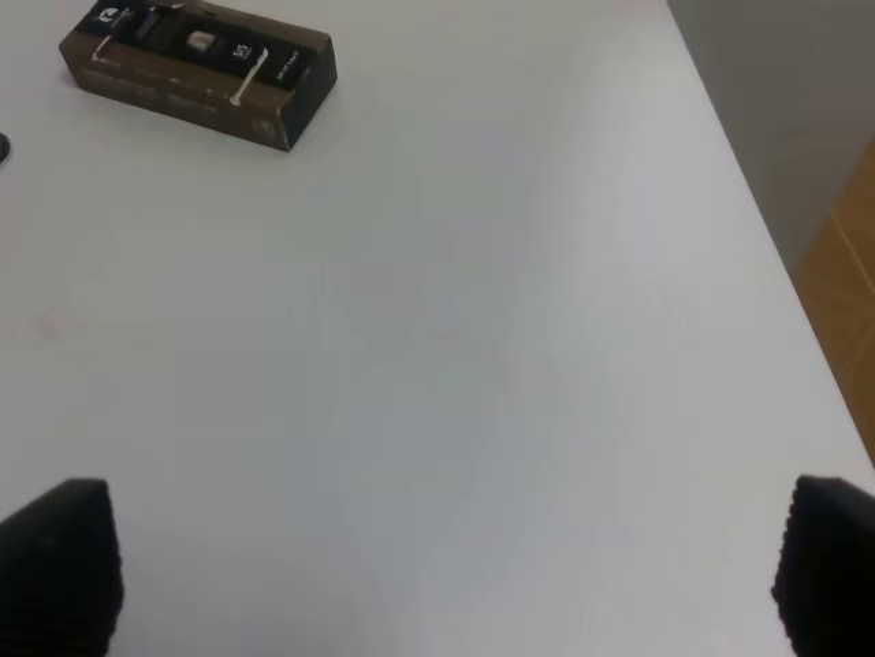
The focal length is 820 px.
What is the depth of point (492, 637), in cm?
32.2
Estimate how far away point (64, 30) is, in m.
0.566
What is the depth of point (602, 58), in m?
0.529
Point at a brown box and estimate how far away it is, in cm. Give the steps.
Position in the image: (198, 73)
Endpoints: (76, 25), (324, 98)
Apparent size = sqrt((324 - 76)^2 + (98 - 25)^2) = 259 px
Actual size ≈ 15.5 cm
Distance = focal length * actual size / apparent size = 820 * 15.5 / 259 = 49.1 cm
